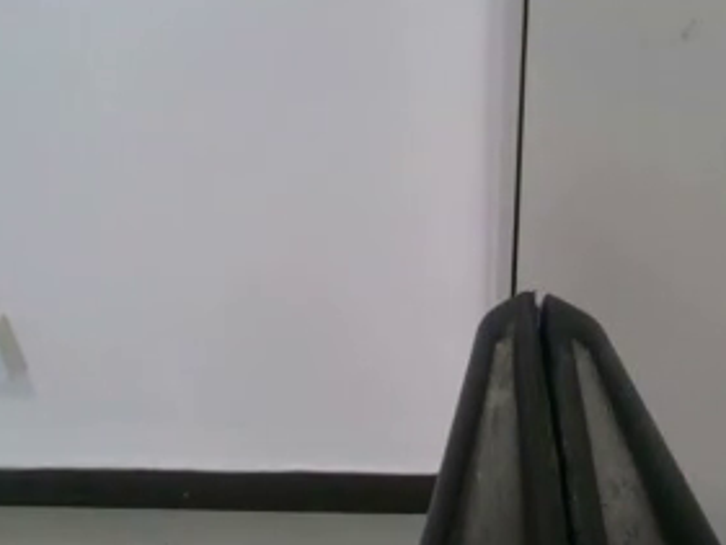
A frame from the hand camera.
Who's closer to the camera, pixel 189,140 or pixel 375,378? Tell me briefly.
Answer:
Going with pixel 189,140.
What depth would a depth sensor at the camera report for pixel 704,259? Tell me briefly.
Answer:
Somewhere near 470 mm.
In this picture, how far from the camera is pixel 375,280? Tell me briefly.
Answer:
Approximately 819 mm.
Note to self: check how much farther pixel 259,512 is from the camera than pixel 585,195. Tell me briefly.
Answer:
Close to 566 mm.
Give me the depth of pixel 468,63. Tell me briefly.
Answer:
Maybe 682 mm.
